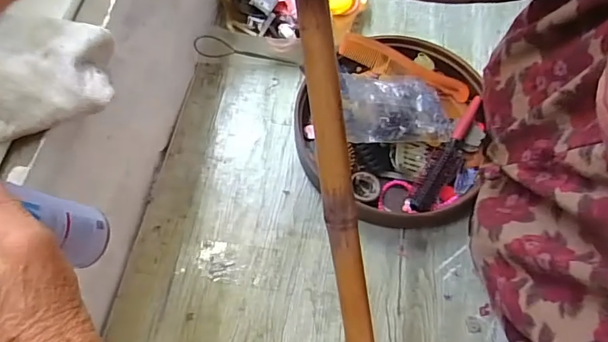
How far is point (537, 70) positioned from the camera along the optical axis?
0.316 meters

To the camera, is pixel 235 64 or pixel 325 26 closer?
pixel 325 26

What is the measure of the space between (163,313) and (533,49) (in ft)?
1.693

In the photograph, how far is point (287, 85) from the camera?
722mm

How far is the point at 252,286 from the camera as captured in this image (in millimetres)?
596

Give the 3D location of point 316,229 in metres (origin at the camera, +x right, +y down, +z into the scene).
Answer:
(0.017, 0.081, 0.624)

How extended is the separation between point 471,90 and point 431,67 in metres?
0.070

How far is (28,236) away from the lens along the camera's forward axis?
235 mm

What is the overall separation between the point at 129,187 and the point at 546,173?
47.4cm

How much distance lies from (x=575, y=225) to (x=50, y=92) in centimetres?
42.9

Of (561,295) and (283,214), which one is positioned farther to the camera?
(283,214)

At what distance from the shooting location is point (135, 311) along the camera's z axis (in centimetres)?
58.5

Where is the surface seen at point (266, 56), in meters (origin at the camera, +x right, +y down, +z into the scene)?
(-0.062, -0.187, 0.725)

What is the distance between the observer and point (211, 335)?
57.2 cm

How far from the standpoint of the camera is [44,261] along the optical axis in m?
0.237

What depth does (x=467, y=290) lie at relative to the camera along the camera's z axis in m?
0.581

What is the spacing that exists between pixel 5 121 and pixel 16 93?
0.025m

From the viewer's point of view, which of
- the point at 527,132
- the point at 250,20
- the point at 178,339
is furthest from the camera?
the point at 250,20

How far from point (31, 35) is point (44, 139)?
110 mm

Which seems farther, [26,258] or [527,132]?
[527,132]

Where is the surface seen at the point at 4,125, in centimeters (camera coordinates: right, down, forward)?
(-26.1, -4.0, 38.8)

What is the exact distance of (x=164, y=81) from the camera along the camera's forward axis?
626 mm

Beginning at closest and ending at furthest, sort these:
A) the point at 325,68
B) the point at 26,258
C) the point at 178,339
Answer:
the point at 26,258 < the point at 325,68 < the point at 178,339
